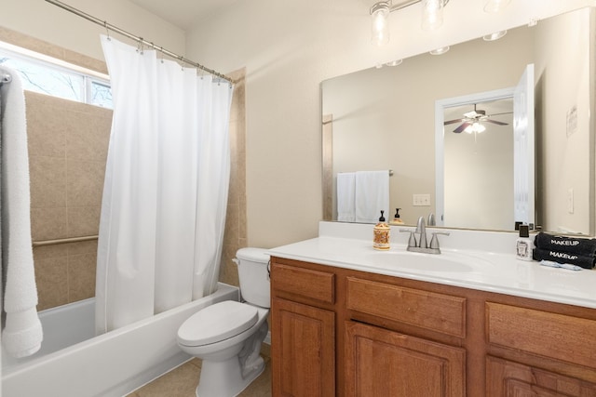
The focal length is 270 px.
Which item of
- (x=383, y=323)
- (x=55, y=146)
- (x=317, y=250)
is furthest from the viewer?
(x=55, y=146)

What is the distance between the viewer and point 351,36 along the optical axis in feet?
5.51

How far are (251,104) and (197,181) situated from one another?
74 cm

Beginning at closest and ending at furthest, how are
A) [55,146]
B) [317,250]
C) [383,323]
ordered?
[383,323]
[317,250]
[55,146]

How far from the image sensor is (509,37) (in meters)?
1.25

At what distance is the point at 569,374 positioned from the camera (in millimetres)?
747

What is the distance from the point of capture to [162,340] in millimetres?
1718

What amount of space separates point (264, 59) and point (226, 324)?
73.4 inches

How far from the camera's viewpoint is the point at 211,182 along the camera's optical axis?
212 centimetres

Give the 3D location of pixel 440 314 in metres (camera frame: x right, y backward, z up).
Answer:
(0.48, -0.92, -0.39)

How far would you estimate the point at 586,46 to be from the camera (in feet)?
3.63

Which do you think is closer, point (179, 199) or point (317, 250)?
point (317, 250)

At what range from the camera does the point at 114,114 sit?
1.60 meters

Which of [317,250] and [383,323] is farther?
[317,250]

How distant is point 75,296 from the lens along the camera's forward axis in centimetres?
194

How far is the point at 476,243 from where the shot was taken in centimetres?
132

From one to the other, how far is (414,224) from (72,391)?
1925 millimetres

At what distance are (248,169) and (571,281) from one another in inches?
75.8

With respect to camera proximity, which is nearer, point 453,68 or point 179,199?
point 453,68

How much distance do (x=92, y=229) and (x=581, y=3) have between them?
3050 millimetres

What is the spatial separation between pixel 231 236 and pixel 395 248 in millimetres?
1417

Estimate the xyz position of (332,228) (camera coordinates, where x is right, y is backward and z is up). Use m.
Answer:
(0.22, -1.75, -0.19)

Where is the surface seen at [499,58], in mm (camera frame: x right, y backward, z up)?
(944, -1280, 658)
